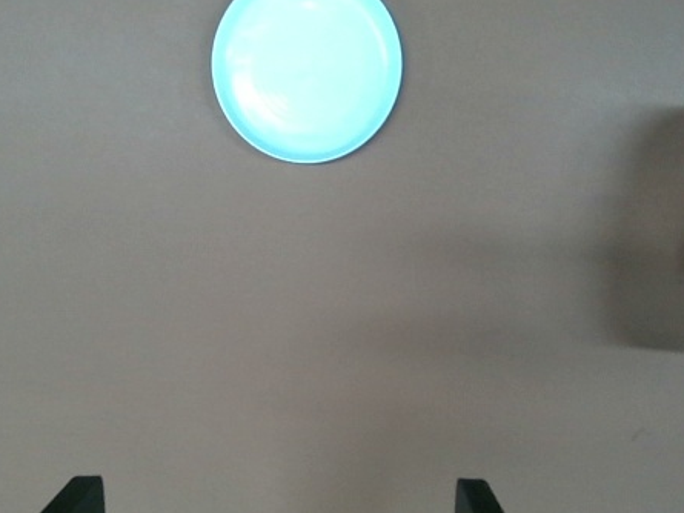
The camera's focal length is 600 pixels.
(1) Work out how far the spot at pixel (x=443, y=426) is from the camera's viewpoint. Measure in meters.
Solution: About 0.674m
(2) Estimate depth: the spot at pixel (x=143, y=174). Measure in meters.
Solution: About 0.619m
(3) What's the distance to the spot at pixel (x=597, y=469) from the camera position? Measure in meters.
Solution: About 0.688m
